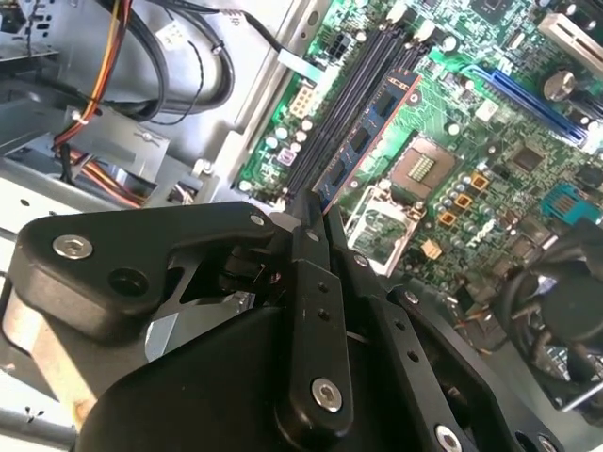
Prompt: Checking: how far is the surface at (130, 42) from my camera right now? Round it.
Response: Approximately 10 inches.

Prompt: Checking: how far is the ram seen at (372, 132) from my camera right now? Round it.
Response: Approximately 6 inches.

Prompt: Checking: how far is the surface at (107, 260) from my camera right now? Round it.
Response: Approximately 3 inches.

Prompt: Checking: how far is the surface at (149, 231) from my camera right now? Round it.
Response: Approximately 3 inches.

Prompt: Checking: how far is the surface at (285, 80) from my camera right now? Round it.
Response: Approximately 10 inches.

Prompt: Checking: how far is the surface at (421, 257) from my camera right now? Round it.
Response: Approximately 13 inches.

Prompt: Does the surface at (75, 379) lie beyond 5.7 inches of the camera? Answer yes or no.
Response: No.

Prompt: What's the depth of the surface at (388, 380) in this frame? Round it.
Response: Approximately 3 inches.

